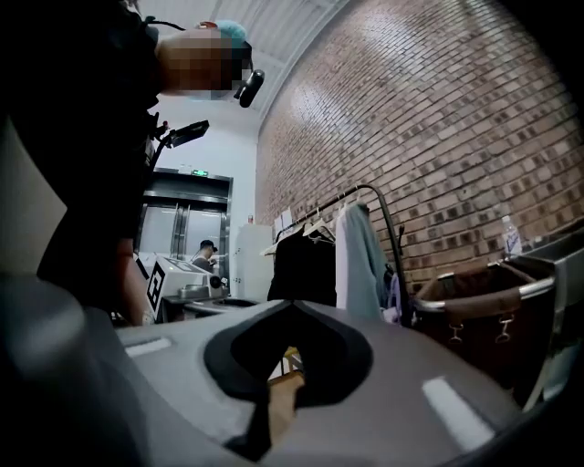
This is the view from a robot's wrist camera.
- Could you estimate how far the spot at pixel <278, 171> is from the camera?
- 1.98 metres
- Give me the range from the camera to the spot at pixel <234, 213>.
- 2.66 metres
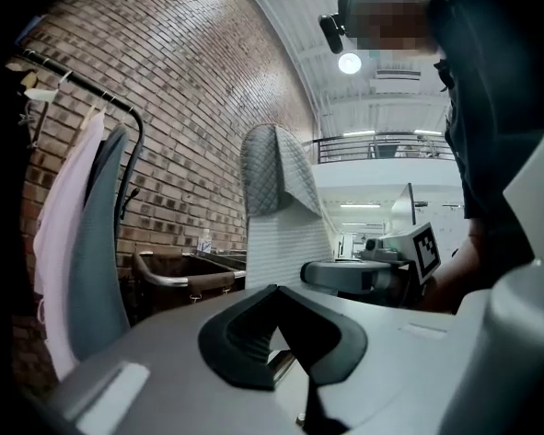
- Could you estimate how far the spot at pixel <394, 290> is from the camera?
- 0.12 metres
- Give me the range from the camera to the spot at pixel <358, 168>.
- 2.65 metres
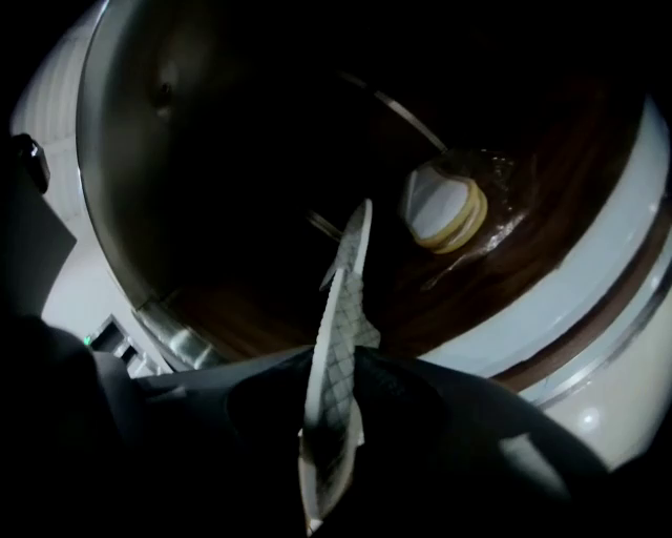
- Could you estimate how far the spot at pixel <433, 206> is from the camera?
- 0.14 metres
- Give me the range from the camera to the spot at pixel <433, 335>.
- 0.10 metres
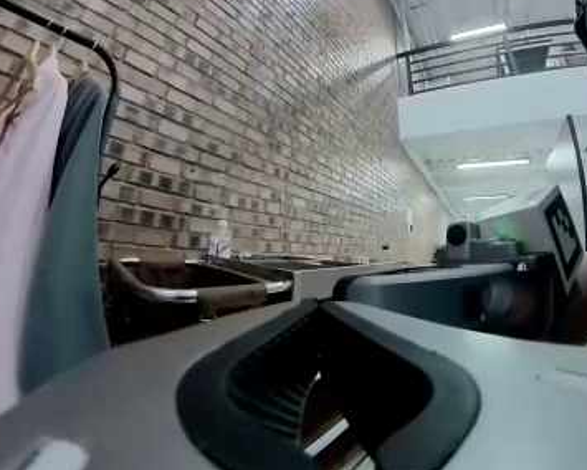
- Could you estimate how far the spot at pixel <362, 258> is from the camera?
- 2.07 metres
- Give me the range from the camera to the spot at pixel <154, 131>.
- 0.73 metres
